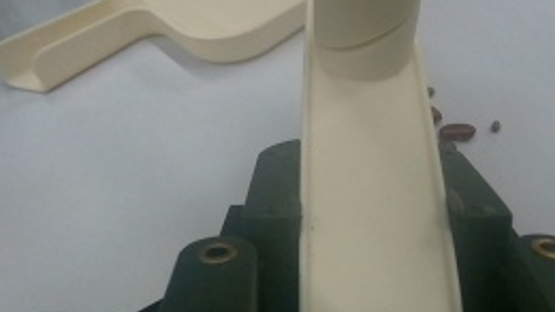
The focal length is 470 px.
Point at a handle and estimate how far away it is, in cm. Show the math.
Pixel: (50, 52)
Opposite edges: (2, 77), (141, 8)
Apparent span = √((141 − 2)² + (77 − 8)²) = 155 px
Real span ≈ 8.6 cm
Distance = focal length × real span / apparent span = 470 × 8.6 / 155 = 26.1 cm
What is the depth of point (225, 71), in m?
0.249
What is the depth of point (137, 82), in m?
0.252
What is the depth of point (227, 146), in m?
0.216
